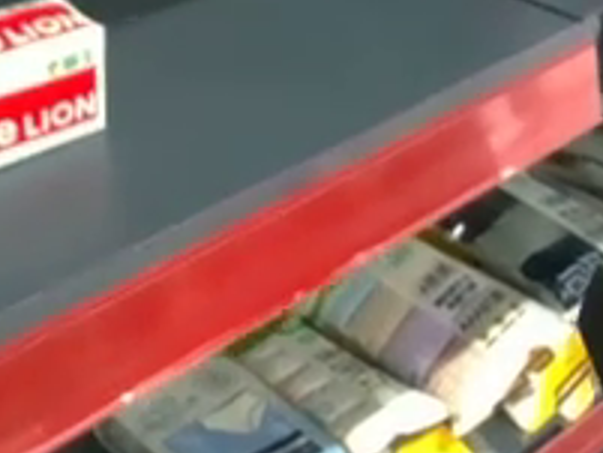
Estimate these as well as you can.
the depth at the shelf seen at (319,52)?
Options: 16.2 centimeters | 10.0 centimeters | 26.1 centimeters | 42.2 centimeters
42.2 centimeters
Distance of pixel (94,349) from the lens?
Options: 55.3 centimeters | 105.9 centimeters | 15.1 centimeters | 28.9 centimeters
28.9 centimeters
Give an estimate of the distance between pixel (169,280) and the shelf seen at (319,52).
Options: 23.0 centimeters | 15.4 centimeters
15.4 centimeters
